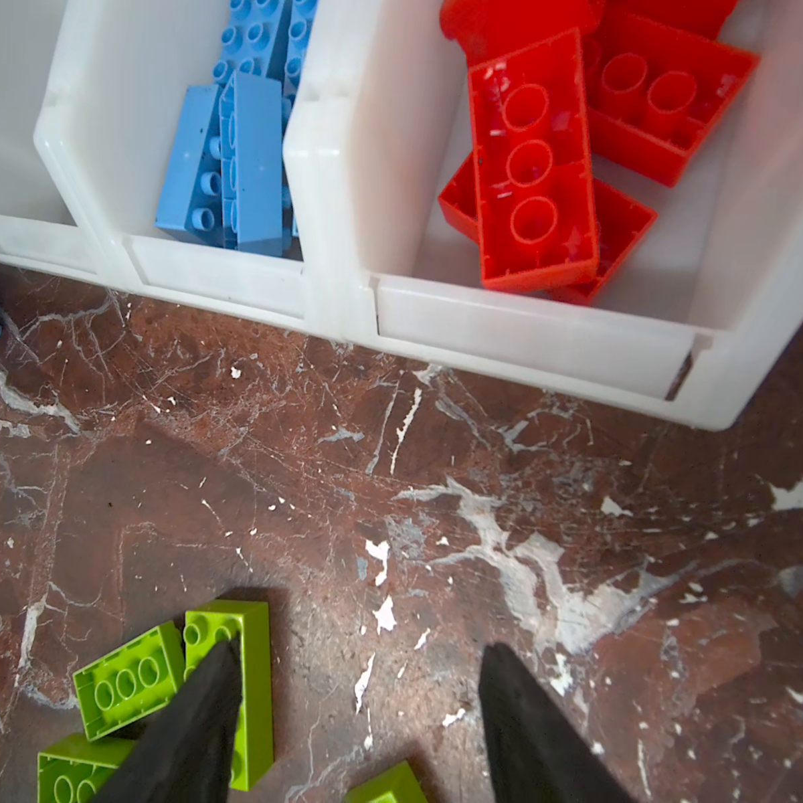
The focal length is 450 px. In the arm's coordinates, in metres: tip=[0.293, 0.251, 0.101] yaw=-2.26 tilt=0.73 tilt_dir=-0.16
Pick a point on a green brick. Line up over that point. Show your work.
Green brick: pixel (230, 617)
Where the gripper would land: (446, 575)
Gap right in the image ≈ -0.088 m
Gap up in the image ≈ -0.018 m
Image right, in the arm's axes = (cos(yaw), sin(yaw)) = (cos(-2.26), sin(-2.26)) = (-0.636, -0.772)
Image up, in the arm's axes = (-sin(yaw), cos(yaw)) = (0.772, -0.636)
Move = gap right · image right + gap up · image up = -0.088 · (-0.636, -0.772) + (-0.018) · (0.772, -0.636) = (0.042, 0.079) m
Target = tip + move = (0.293, 0.251) + (0.042, 0.079) = (0.335, 0.330) m
Length of the move = √(0.042² + 0.079²) = 0.089 m
Lined up already (within 0.02 m)? 0.089 ≥ 0.02, so no
